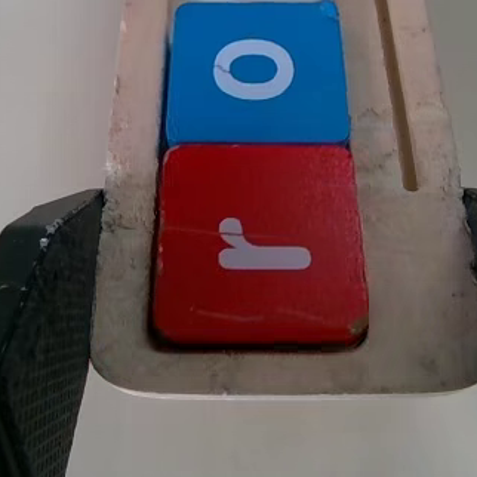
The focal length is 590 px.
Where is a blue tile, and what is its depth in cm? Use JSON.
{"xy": [258, 70], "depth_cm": 10.5}
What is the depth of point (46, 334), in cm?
6.9
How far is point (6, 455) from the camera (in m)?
0.063
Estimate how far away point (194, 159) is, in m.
0.096
